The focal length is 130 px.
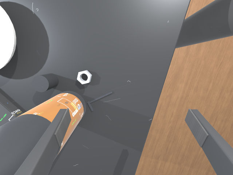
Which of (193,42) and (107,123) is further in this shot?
(193,42)

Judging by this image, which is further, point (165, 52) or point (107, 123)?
point (107, 123)

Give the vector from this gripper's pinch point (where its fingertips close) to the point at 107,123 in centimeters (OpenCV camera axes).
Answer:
(-2.7, 3.8, 10.6)

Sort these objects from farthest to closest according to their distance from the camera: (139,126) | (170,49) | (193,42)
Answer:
(193,42) > (139,126) > (170,49)

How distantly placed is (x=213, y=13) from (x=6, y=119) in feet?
1.443

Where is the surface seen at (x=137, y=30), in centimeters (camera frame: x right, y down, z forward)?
(3.1, -8.5, 19.9)

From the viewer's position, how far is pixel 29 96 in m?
0.222

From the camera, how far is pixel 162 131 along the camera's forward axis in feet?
4.095

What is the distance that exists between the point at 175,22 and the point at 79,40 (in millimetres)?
145

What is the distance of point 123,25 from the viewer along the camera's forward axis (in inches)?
7.79

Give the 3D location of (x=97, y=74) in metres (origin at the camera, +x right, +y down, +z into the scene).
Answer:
(-0.031, -0.020, 0.213)

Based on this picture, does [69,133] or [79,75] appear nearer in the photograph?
[69,133]

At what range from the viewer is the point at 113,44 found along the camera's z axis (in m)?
0.204

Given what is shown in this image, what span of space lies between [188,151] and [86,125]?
55.20 inches

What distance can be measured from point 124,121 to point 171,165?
140.4 centimetres

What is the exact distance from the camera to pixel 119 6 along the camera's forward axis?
0.193 meters

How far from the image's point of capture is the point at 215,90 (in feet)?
3.810

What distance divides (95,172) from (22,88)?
198 mm

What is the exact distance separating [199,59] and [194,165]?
40.47 inches

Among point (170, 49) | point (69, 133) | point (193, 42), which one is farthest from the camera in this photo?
point (193, 42)

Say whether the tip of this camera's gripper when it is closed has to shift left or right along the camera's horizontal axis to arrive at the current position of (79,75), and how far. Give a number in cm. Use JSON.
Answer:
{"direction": "left", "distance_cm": 6.7}

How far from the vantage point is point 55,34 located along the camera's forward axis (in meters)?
0.202

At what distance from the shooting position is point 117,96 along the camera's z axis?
0.219 metres

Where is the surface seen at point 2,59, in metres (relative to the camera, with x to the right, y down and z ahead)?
(-0.175, -0.044, 0.204)

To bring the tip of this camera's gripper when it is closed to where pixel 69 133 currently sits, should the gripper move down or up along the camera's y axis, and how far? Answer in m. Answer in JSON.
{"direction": "down", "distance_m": 0.028}

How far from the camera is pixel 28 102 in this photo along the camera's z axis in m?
0.224

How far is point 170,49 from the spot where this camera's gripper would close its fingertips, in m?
0.136
